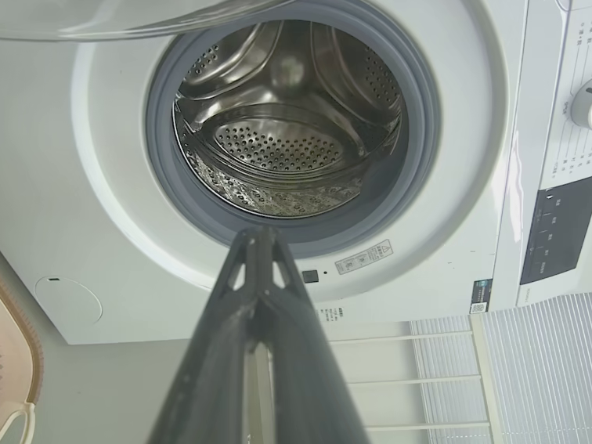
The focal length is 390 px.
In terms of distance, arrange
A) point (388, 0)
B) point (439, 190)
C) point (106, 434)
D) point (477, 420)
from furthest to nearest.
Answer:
point (477, 420) > point (106, 434) > point (439, 190) > point (388, 0)

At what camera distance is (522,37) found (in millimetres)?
388

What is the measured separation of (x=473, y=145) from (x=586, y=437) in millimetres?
1868

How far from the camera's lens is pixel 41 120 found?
0.43 metres

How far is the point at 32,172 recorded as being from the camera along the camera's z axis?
469 millimetres

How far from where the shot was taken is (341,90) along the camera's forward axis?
77.4 centimetres

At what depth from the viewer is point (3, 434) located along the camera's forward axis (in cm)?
40.7

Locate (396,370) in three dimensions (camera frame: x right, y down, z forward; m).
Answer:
(0.470, 0.704, 1.864)

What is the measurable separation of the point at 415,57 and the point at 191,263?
0.40 m

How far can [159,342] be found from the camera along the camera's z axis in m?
1.06

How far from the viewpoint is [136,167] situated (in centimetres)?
48.1

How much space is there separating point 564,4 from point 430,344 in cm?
174.4

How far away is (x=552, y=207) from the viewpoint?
0.50 m

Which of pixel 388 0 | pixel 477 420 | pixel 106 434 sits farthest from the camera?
pixel 477 420

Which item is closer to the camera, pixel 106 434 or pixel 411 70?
pixel 411 70

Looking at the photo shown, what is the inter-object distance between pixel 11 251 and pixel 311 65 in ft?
2.06

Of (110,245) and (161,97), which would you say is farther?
(110,245)

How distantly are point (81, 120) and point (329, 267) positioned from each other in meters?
0.38

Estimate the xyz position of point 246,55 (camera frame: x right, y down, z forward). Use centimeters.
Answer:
(-10.0, -33.4, 75.8)

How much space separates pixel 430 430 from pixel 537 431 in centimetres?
44.2

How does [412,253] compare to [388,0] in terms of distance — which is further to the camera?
[412,253]

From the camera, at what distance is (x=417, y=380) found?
5.971 feet

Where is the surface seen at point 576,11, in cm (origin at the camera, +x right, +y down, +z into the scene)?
(27.1, -20.4, 37.6)
